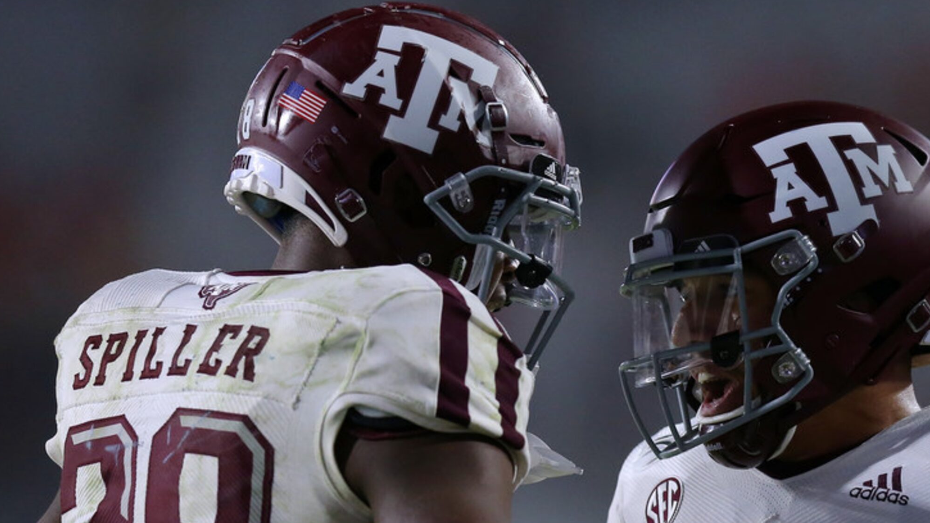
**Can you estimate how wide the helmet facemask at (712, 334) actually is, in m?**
Somewhere near 0.21 m.

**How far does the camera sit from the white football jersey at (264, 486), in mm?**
Around 1796 mm.

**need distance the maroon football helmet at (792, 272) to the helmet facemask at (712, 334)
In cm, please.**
Around 10 cm, point to point.

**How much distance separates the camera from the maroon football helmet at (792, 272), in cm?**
Roughly 219 cm.

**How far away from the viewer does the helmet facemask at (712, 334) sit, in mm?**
Close to 2209 mm.

